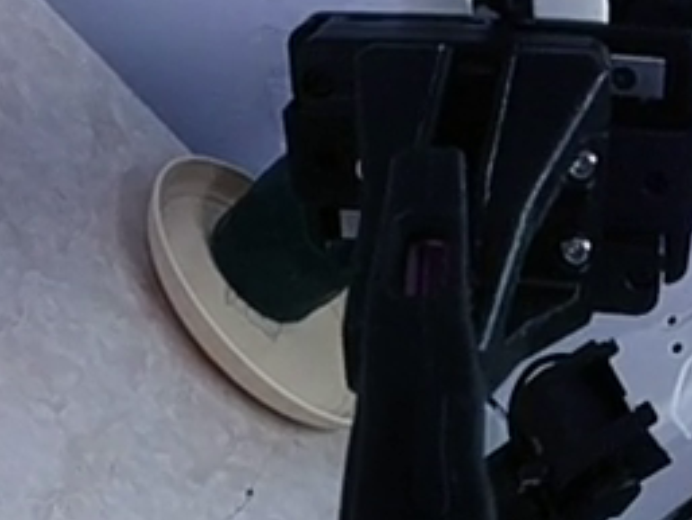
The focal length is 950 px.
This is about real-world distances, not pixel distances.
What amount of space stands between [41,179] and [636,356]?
0.370 metres

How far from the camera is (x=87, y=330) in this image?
0.446 meters

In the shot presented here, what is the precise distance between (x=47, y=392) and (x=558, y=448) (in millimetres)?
296

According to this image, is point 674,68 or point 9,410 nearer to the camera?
point 674,68

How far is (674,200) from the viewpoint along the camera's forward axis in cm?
21.3

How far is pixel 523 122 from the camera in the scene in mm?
180

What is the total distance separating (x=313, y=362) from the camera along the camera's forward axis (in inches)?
23.05

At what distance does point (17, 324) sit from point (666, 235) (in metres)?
0.295

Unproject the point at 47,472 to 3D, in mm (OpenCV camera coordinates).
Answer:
(-120, 84, 363)

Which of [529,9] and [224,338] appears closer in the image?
[529,9]

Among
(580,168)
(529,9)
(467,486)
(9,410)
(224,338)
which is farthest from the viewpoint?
(224,338)

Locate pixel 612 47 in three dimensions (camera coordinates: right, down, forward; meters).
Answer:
(0.061, -0.049, 0.209)

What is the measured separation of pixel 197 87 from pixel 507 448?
0.364m

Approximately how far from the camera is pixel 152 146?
617 millimetres

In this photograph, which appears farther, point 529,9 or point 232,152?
point 232,152

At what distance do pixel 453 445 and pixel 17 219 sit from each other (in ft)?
1.360

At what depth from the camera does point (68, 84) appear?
22.98 inches

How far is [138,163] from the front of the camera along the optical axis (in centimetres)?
59.1

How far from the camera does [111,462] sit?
0.397 m

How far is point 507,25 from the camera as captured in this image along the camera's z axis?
211 mm

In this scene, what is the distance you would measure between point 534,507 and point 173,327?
0.762 feet

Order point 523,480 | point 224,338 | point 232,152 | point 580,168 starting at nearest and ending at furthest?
1. point 580,168
2. point 224,338
3. point 523,480
4. point 232,152

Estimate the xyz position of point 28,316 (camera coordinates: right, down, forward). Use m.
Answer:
(-0.145, 0.025, 0.417)
